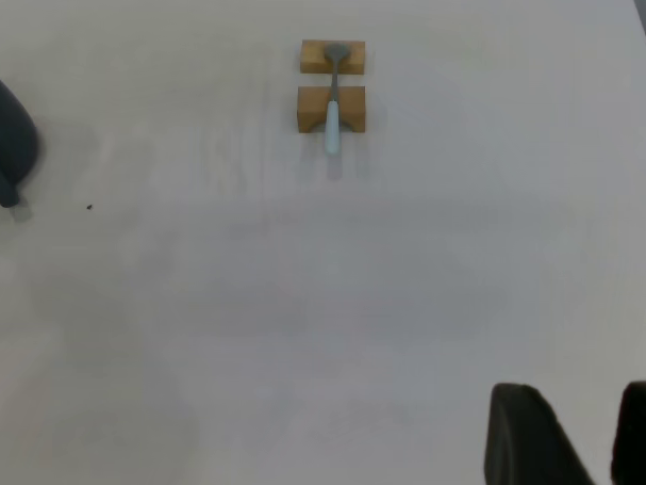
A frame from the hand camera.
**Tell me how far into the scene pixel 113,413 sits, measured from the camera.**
It's roughly 464 millimeters from the lens.

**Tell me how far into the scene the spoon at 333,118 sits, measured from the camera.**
It's roughly 558 millimeters from the lens.

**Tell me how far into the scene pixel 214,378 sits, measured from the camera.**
It's roughly 475 millimeters from the lens.

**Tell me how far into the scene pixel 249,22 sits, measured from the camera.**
It's roughly 659 millimeters from the lens.

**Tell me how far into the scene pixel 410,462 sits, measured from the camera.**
It's roughly 444 millimeters from the lens.

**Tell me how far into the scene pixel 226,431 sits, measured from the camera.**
It's roughly 456 millimeters from the lens.

